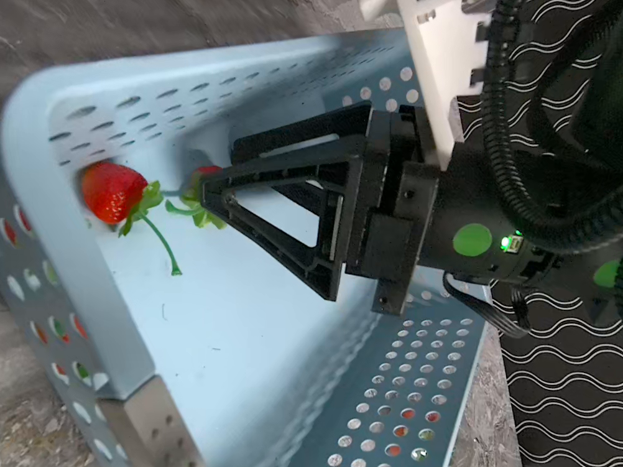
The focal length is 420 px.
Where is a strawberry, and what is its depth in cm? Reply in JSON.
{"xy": [117, 193], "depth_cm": 17.3}
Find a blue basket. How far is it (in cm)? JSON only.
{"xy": [308, 395], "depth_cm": 27.7}
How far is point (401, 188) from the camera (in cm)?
17.2
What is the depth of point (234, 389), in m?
0.228
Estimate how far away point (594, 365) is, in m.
0.664
